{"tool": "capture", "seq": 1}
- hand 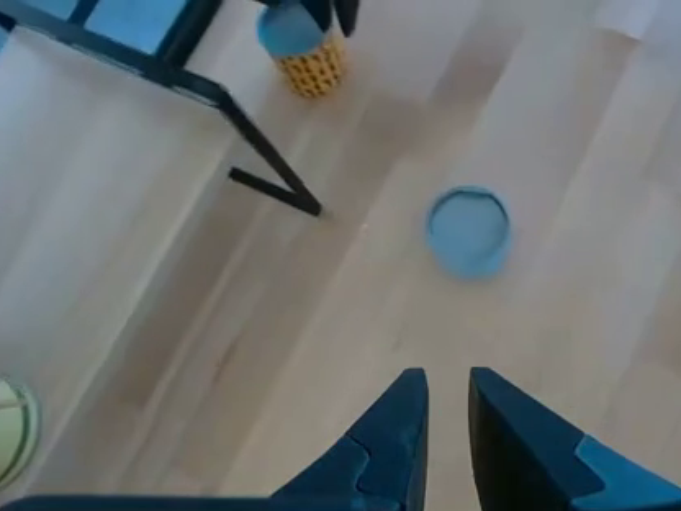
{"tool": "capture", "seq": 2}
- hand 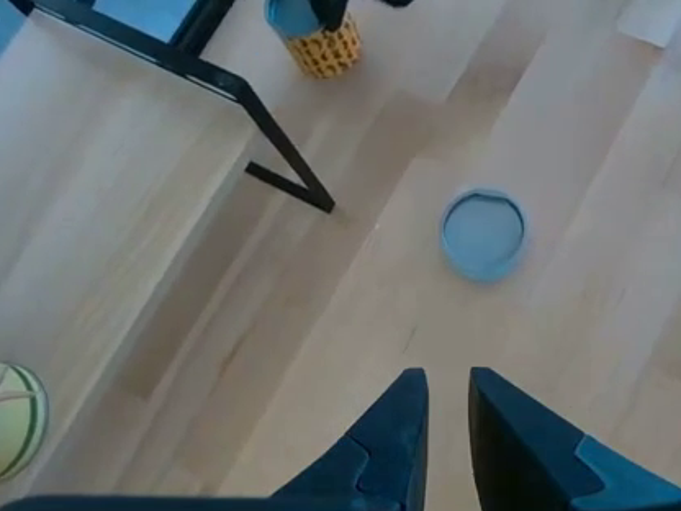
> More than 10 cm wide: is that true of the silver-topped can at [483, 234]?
No.
